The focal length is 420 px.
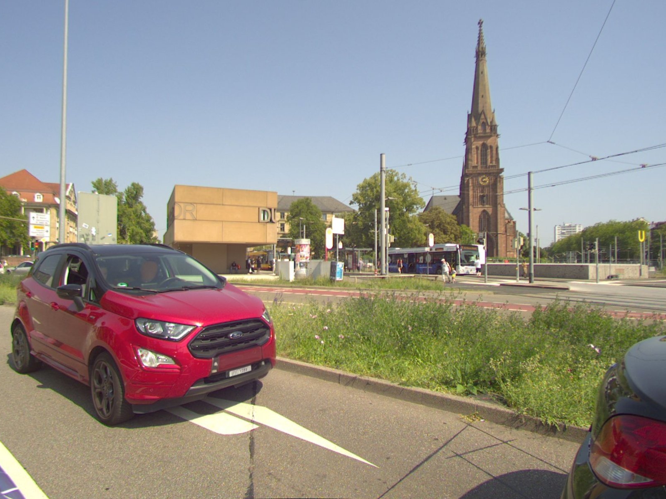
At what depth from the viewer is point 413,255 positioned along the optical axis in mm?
47626

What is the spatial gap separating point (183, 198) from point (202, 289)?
32.7m

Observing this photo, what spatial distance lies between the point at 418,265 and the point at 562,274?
12890mm

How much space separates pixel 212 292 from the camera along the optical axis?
4144 millimetres

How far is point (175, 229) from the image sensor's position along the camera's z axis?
1348 inches

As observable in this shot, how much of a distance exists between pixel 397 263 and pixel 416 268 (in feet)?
13.5

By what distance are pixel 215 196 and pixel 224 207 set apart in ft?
4.03

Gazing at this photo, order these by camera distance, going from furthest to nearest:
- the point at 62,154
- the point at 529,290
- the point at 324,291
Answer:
the point at 529,290 > the point at 324,291 > the point at 62,154

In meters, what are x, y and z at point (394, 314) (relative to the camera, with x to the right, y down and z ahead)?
(1.01, 1.06, 7.02)

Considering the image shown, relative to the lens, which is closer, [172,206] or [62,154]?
[62,154]

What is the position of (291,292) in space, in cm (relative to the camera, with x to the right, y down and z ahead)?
(-192, 189, 1863)

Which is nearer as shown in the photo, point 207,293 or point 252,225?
point 207,293

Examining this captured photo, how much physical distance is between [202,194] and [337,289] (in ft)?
67.1

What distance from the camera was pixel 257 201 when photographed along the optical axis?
37367 millimetres

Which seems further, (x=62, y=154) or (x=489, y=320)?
(x=62, y=154)

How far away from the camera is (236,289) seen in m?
4.39

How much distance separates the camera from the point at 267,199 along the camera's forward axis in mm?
37803

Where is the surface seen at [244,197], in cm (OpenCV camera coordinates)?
(-799, -452, 3687)

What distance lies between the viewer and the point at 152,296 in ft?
12.5

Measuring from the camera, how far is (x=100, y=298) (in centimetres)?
372

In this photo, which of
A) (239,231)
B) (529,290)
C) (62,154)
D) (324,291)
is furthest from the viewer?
(239,231)

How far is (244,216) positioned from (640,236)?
121 ft

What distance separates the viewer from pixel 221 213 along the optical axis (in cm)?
3592
